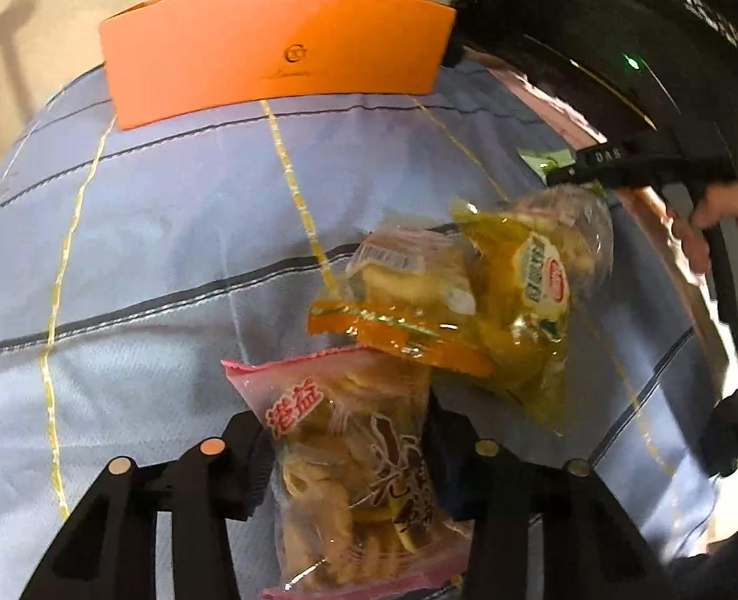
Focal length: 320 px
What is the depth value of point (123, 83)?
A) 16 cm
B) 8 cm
A
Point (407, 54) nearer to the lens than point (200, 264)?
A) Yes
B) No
B
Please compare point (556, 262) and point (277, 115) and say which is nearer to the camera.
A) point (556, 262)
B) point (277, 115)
A
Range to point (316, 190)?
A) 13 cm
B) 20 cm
B
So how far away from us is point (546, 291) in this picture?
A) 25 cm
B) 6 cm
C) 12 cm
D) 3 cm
C
